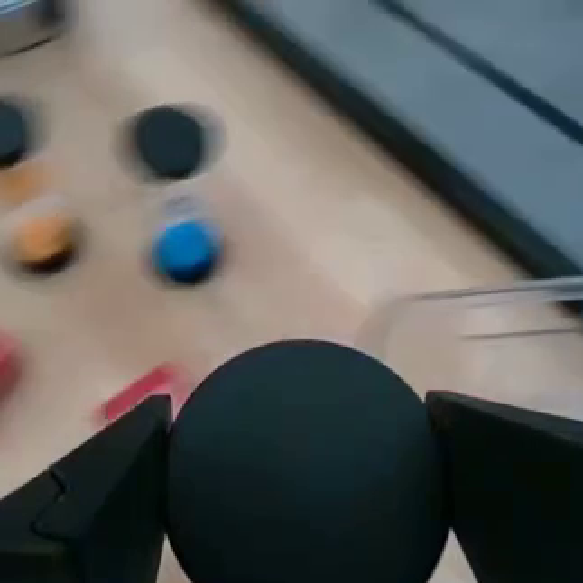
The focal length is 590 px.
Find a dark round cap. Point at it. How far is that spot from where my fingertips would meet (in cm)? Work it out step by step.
Where the fingertips would meet: at (307, 424), depth ≈ 10.9 cm
Dark round cap: at (296, 488), depth ≈ 9.0 cm
Ahead = object depth − fingertip depth = 9.0 − 10.9 = -1.9 cm
Right of the fingertips ≈ -0.3 cm
Down from the fingertips ≈ 0.6 cm
Total distance = √(ahead² + right² + down²) = √((-1.9)² + (-0.3)² + 0.6²) = 2.0 cm
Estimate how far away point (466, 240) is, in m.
0.379
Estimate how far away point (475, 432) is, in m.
0.085
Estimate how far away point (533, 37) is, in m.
1.866
